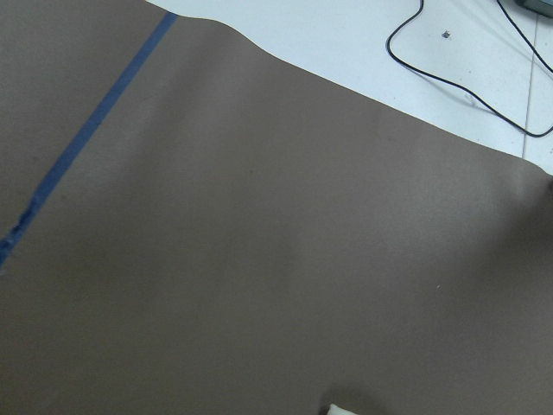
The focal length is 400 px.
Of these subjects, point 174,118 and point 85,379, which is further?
point 174,118

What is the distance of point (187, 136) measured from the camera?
1.012 feet

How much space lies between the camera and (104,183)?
0.923ft

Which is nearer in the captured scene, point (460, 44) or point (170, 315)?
point (170, 315)

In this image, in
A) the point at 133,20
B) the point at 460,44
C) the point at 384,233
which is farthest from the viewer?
the point at 460,44

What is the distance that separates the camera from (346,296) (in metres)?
0.278

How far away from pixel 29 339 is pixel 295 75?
278 mm

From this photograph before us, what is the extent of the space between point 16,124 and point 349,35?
1.308ft

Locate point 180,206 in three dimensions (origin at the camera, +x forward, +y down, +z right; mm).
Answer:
(284, -3, -68)

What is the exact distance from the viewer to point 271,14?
50.9 centimetres

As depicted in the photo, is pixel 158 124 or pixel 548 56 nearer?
pixel 158 124

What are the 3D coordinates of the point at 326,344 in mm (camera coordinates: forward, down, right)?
(263, 88, 32)

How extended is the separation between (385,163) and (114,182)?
0.689 ft

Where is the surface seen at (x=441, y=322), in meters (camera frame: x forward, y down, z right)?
(0.283, 0.079, 0.116)

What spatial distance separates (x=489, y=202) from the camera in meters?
0.333

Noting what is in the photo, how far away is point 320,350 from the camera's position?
0.261m

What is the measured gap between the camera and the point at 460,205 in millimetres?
327

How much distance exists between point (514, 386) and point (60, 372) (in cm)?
29.2

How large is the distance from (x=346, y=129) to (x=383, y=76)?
0.205 metres

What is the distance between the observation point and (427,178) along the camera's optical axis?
0.331 m

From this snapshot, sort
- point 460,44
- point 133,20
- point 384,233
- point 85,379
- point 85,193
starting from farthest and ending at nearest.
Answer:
point 460,44
point 133,20
point 384,233
point 85,193
point 85,379

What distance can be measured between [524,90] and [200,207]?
0.486 m

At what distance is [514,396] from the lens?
0.889ft
